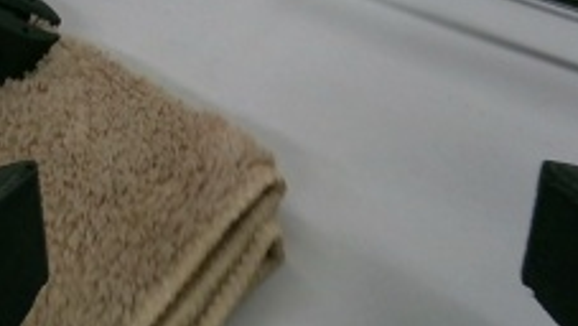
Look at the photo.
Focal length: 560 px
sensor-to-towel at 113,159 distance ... 147 millimetres
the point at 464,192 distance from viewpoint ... 156 millimetres
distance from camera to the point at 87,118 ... 155 millimetres
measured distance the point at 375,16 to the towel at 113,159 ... 102 millimetres
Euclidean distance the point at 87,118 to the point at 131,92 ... 15 millimetres
